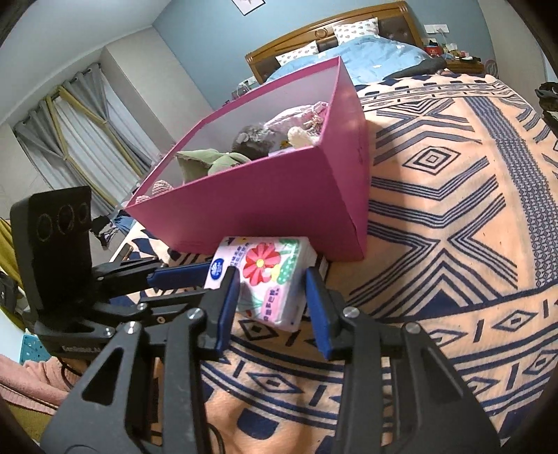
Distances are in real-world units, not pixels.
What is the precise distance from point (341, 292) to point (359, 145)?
12.6cm

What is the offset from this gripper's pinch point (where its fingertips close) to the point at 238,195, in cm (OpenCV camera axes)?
(-2.1, -5.1, 0.4)

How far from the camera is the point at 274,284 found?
107 mm

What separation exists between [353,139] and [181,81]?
2940 millimetres

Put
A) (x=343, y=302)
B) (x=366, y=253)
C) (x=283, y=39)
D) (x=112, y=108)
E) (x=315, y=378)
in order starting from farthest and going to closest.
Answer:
(x=112, y=108) > (x=283, y=39) > (x=366, y=253) > (x=315, y=378) > (x=343, y=302)

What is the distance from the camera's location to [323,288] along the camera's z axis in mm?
91

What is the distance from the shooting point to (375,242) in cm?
15.3

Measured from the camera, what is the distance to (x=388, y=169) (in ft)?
0.627

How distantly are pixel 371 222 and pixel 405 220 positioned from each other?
30 mm

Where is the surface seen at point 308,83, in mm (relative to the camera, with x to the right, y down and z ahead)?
(54, -188, 253)

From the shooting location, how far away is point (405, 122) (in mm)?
221

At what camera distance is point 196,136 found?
0.360 metres

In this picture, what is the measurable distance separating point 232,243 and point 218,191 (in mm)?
36

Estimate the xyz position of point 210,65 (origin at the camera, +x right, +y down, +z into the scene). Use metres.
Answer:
(-0.741, -1.903, 2.093)

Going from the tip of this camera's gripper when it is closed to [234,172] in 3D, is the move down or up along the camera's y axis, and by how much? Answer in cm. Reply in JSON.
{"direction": "up", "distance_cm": 6.3}

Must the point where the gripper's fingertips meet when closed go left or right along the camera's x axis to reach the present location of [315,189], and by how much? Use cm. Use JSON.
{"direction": "right", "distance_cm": 2.2}

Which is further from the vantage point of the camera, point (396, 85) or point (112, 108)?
point (112, 108)

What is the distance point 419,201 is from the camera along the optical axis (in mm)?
150

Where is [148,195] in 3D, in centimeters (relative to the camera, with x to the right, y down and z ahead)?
(-17.8, -3.4, 27.7)

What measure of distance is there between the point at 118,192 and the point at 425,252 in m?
2.687

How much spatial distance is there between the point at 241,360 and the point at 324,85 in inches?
12.85

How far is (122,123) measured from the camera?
1967mm

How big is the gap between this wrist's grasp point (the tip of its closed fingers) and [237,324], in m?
0.074

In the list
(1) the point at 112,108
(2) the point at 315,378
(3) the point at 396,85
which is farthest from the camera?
(1) the point at 112,108

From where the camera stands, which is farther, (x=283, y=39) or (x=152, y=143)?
(x=152, y=143)

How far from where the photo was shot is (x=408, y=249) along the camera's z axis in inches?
5.21

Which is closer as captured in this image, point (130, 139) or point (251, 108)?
point (251, 108)
